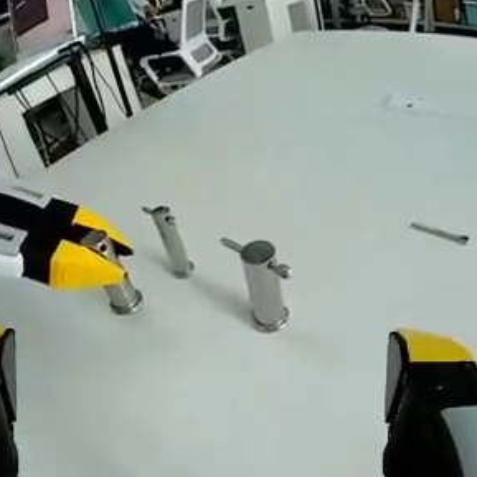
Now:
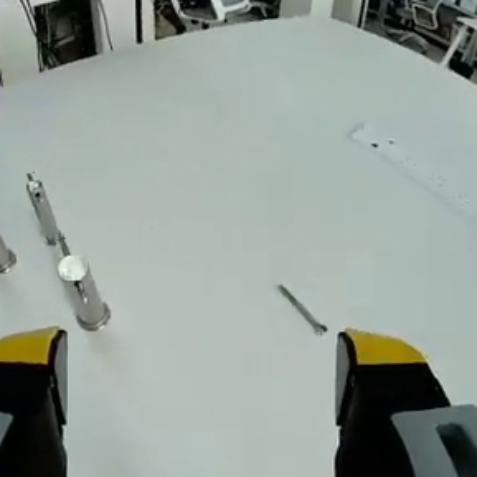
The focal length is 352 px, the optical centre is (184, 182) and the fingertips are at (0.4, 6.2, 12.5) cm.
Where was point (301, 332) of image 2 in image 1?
[450, 249]
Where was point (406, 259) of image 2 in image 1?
out of view
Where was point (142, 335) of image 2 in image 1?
[324, 314]
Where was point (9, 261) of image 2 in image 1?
[135, 300]
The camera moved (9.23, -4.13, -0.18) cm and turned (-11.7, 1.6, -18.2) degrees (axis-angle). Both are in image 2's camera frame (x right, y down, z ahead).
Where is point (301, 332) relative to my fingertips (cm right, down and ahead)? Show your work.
Same point in image 1: (450, 249)
Lens distortion: too large to triangulate
Depth ~ 22.7 cm
Right of the camera ~ 8.5 cm
Down from the camera ~ 10.8 cm
Offset = (right, down, depth) - fingertips = (8.5, 10.8, 22.7) - (0.4, 6.2, 12.5) = (8.1, 4.6, 10.2) cm
Between the fingers? no
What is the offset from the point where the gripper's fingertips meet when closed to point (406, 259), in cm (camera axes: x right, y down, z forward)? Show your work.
Same point in image 1: out of view, so can't triangulate
Depth ~ 27.1 cm
Right of the camera ~ 20.5 cm
Down from the camera ~ 7.1 cm
Offset = (right, down, depth) - fingertips = (20.5, 7.1, 27.1) - (0.4, 6.2, 12.5) = (20.1, 0.9, 14.6) cm
Between the fingers? no
